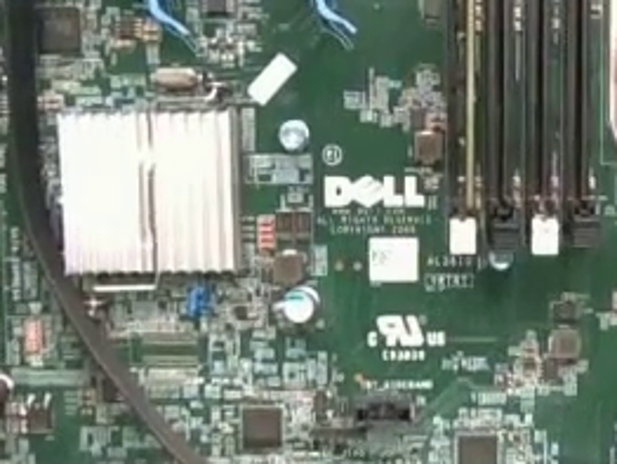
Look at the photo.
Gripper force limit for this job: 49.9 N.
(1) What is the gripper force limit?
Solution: 49.9 N
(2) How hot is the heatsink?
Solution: Can't tell from a photo.
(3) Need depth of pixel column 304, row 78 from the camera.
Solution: ~248 mm
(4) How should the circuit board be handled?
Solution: By its edges, with static protection.
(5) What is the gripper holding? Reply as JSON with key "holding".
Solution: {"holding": null}
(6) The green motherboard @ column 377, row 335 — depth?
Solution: ~249 mm
